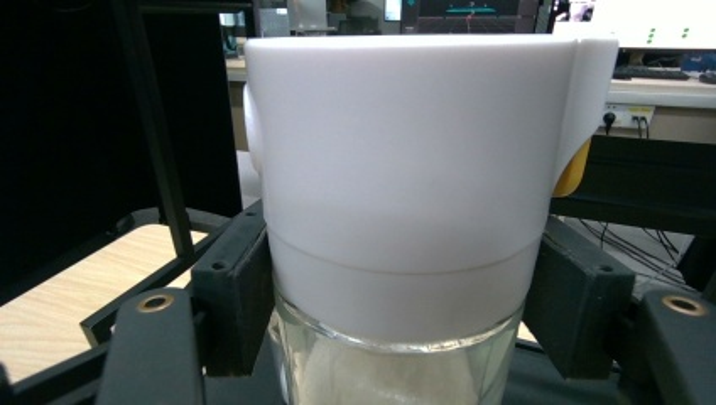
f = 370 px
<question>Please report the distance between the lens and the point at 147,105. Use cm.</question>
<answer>The depth is 23.0cm.</answer>
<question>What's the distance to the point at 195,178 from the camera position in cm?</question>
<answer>It's roughly 144.5cm from the lens.</answer>
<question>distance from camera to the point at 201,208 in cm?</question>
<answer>Its depth is about 150.5cm.</answer>
